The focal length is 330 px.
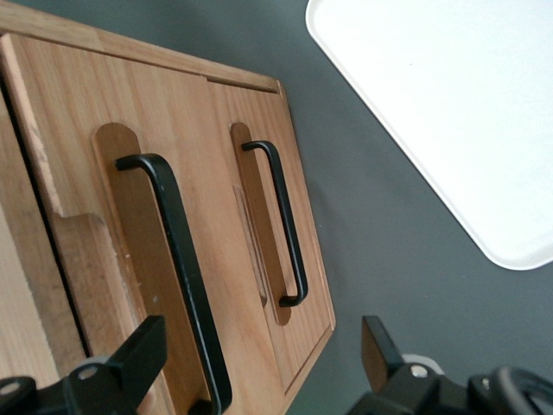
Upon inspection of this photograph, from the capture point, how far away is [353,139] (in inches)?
16.00

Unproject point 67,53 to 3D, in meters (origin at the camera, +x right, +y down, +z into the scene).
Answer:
(-0.116, -0.084, 0.180)

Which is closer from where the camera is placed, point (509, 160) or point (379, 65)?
point (509, 160)

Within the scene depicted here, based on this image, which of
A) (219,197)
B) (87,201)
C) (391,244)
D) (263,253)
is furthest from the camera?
(391,244)

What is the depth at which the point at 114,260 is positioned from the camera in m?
0.189

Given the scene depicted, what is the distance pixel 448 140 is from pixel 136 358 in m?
0.359

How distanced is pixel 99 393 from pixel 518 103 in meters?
0.398

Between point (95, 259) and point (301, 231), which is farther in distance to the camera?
point (301, 231)

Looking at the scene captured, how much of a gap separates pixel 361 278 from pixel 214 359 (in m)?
0.286

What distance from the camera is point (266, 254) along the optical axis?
0.332 meters

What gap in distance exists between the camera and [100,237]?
18.7cm

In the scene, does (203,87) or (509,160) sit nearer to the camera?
(203,87)

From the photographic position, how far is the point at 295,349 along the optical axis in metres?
0.363

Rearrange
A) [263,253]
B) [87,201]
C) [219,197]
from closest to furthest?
1. [87,201]
2. [219,197]
3. [263,253]

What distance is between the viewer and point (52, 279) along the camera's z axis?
16.1cm

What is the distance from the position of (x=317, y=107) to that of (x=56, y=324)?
0.352 metres

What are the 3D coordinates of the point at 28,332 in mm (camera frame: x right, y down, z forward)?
(-123, 61, 161)

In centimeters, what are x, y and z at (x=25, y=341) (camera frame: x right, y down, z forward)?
(-12.7, 6.6, 16.4)

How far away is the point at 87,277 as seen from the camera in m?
0.180

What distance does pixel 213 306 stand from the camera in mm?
251

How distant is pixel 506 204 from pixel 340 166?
0.184 m

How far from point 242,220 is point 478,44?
291mm

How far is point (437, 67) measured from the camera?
349 mm
